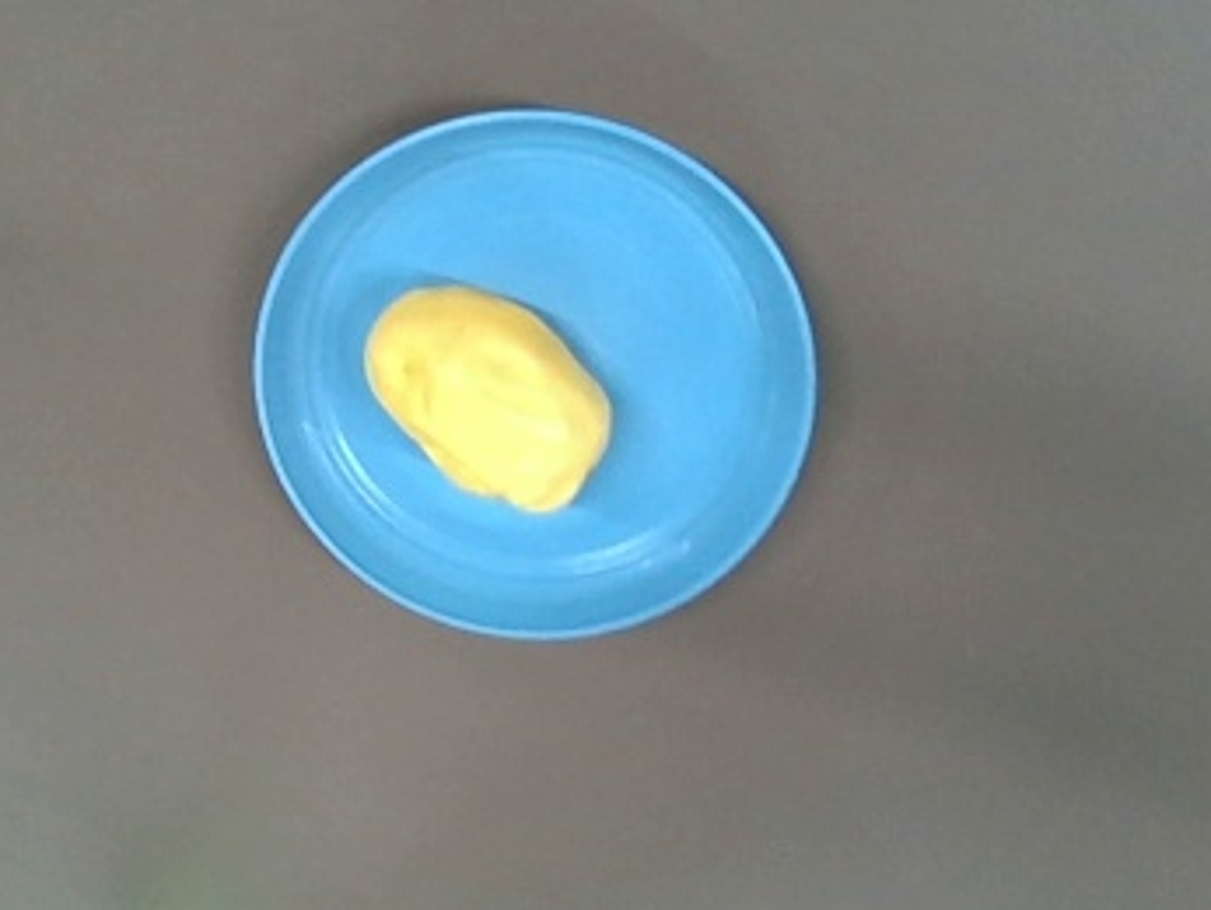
What's the distance to the blue plate located at 575,215 from the camera position? In inches, please.

18.2 inches.

Would you say the blue plate located at 575,215 is wider than 4 inches?

Yes

